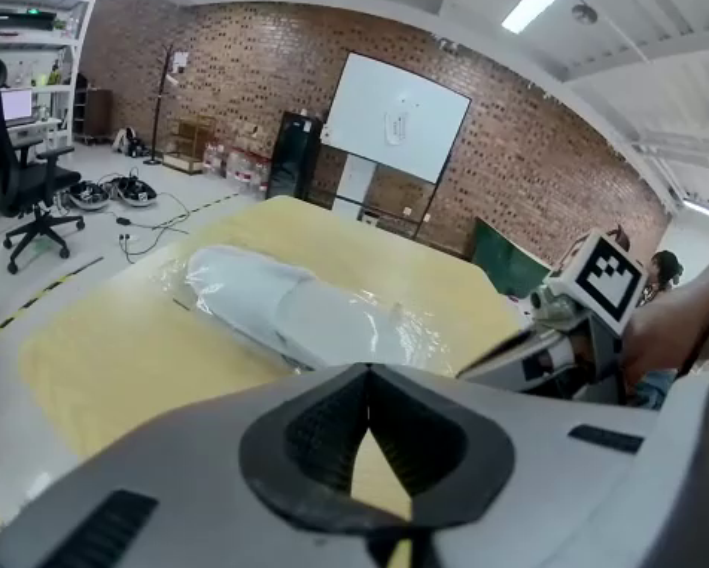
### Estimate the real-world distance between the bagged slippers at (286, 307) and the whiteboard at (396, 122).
Approximately 206.9 cm.

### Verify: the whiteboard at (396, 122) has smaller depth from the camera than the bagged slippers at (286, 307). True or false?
false

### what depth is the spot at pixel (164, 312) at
It's 19.3 cm away.

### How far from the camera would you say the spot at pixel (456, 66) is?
I'd estimate 164.9 cm.

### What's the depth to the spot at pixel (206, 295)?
22.9 cm.

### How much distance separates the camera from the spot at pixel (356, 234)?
About 50.6 cm from the camera.

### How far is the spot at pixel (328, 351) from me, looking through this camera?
The camera is 22.7 cm from the spot at pixel (328, 351).

